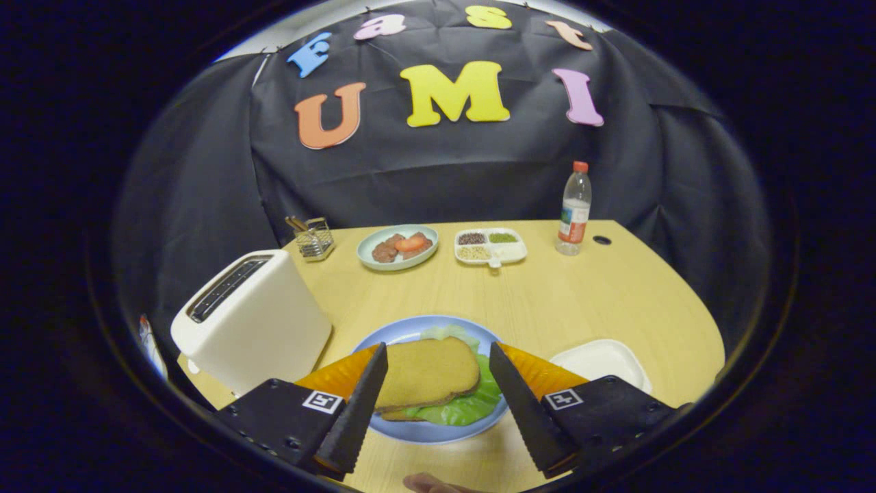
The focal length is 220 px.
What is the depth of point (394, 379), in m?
0.186
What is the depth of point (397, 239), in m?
0.555
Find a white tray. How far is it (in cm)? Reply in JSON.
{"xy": [506, 252], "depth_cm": 46.2}
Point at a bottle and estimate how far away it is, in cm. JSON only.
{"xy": [576, 196], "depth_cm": 38.0}
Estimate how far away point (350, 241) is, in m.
0.620
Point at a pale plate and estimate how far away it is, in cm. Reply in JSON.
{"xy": [406, 230], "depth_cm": 60.5}
